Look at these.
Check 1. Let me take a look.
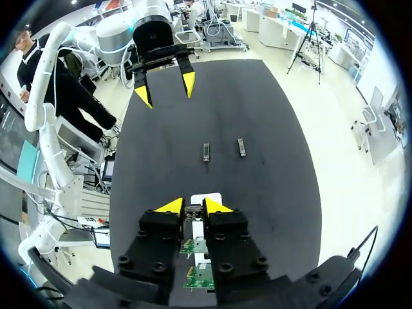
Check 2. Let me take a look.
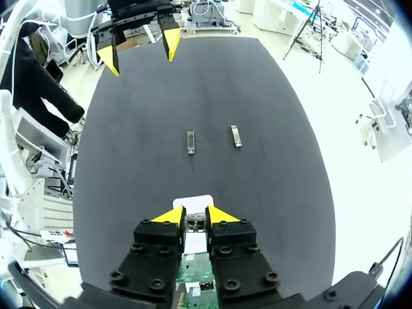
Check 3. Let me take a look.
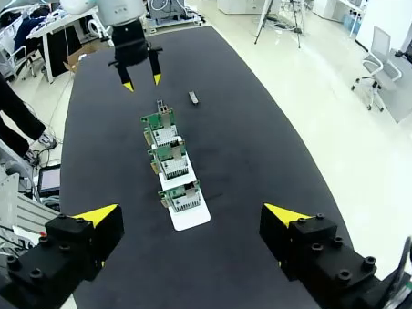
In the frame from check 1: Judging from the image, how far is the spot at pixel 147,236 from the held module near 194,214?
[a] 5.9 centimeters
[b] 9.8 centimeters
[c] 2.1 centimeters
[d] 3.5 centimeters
[a] 5.9 centimeters

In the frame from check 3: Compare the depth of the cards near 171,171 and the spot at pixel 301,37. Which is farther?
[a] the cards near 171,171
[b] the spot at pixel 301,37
[b] the spot at pixel 301,37

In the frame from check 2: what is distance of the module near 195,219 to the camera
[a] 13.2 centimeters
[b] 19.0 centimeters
[a] 13.2 centimeters

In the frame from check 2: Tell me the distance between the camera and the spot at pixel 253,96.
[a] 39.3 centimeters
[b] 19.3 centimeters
[a] 39.3 centimeters

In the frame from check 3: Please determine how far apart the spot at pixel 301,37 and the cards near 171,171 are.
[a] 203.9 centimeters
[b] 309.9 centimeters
[b] 309.9 centimeters

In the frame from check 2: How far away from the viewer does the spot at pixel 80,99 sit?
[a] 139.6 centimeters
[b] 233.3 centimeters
[a] 139.6 centimeters

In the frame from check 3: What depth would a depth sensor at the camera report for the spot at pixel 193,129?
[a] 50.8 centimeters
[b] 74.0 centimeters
[a] 50.8 centimeters

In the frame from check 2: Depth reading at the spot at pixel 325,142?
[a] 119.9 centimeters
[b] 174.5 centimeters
[a] 119.9 centimeters

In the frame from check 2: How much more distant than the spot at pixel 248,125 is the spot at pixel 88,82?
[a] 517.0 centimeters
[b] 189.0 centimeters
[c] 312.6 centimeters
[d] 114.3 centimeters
[d] 114.3 centimeters

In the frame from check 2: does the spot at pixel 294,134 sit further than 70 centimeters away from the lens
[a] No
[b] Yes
[a] No

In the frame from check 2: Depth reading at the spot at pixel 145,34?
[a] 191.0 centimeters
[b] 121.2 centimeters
[a] 191.0 centimeters

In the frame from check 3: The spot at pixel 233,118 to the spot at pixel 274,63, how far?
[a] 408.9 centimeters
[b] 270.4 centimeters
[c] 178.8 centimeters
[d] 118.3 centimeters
[c] 178.8 centimeters

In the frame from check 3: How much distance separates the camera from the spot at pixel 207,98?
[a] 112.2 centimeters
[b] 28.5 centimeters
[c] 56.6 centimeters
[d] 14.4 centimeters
[c] 56.6 centimeters

